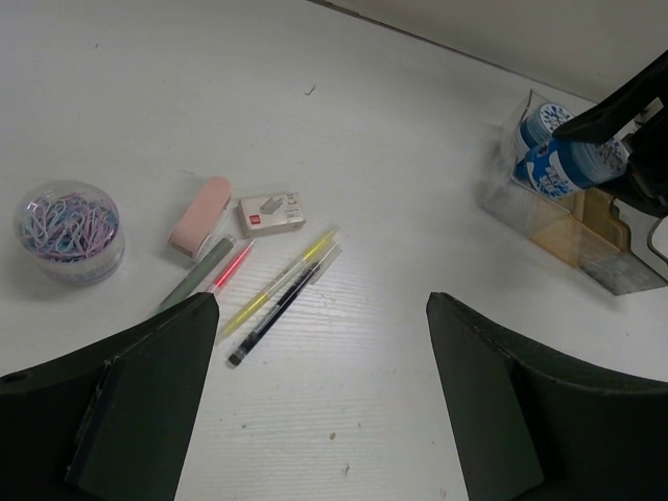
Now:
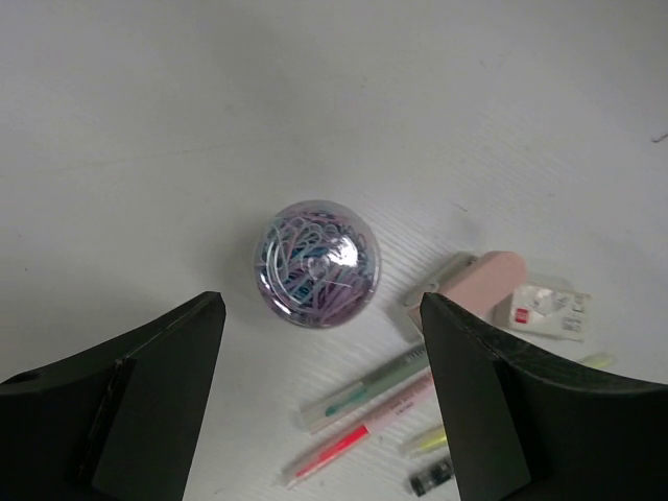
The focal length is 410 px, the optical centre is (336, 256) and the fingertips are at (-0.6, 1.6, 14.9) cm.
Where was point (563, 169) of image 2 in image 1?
[252, 127]
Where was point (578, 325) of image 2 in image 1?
[297, 211]
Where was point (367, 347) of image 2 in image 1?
[158, 282]
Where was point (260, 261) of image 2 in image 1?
[25, 236]
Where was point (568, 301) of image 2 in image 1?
[283, 199]
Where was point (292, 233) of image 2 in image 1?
[42, 211]
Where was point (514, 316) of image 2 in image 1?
[249, 221]
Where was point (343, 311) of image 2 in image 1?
[103, 246]
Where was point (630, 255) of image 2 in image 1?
[320, 162]
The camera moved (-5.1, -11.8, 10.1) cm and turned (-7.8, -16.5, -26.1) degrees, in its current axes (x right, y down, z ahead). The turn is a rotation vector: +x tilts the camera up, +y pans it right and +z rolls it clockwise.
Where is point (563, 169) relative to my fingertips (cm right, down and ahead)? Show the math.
Same point in image 1: (252, 127)
Lens distortion: small
Corrected for the turn = (252, 127) rotated by (7.8, 16.5, 26.1) degrees = (448, 65)
Disparity in x = 448 − 563 = -115 px
Pixels from centre = 448 − 336 = 112 px
Depth = (focal length × move right − pixels from centre × move ahead) ÷ disparity = (410 × (-5.1) − 112 × 10.1) ÷ (-115) = (-2091 − 1131.2) ÷ (-115) = -3222.2 ÷ (-115) = 28.0 cm
Right of the camera = (x − centre x) × depth ÷ focal length = (563 − 336) × 28.0 ÷ 410 = 15.5 cm
Down from the camera = (y − centre y) × depth ÷ focal length = (169 − 256) × 28.0 ÷ 410 = -5.9 cm
From the fingertips = (right, down, depth) − fingertips = (15.5, -5.9, 28.0) − (-0.6, 1.6, 14.9) = (16.1, -7.5, 13.1) cm
Would the fingertips close on that exact spot? no
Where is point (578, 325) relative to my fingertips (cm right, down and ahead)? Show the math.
Same point in image 1: (297, 211)
Lens distortion: small
Corrected for the turn = (297, 211) rotated by (7.8, 16.5, 26.1) degrees = (451, 167)
Disparity in y = 167 − 325 = -158 px
Pixels from centre = 167 − 256 = -89 px
Depth = (focal length × move down − pixels from centre × move ahead) ÷ disparity = (410 × (-11.8) − (-89) × 10.1) ÷ (-158) = (-4838 − (-898.9)) ÷ (-158) = -3939.1 ÷ (-158) = 24.9 cm
Right of the camera ≈ 14.9 cm
Down from the camera ≈ 4.2 cm
From the fingertips = (right, down, depth) − fingertips = (14.9, 4.2, 24.9) − (-0.6, 1.6, 14.9) = (15.5, 2.6, 10.0) cm
Would the fingertips close on that exact spot? no
